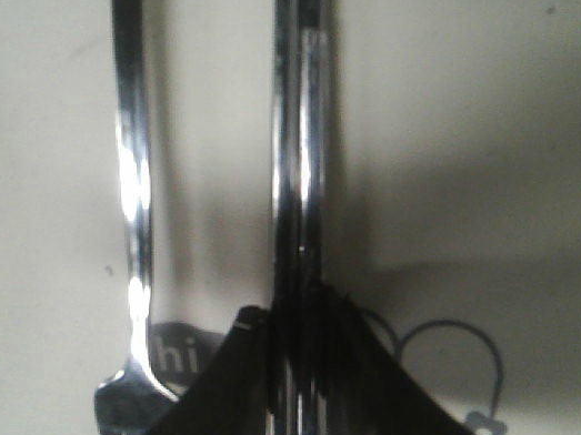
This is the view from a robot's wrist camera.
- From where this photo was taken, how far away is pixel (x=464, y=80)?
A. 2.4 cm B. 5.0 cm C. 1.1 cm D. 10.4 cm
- D
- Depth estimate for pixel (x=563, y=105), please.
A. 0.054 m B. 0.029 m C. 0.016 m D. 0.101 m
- D
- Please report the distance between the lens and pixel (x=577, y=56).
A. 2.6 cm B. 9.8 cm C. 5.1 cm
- B
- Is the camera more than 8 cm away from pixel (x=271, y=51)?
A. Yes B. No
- A
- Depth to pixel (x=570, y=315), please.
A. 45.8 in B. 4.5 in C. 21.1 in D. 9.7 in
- B
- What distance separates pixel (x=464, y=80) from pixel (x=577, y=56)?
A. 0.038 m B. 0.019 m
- B
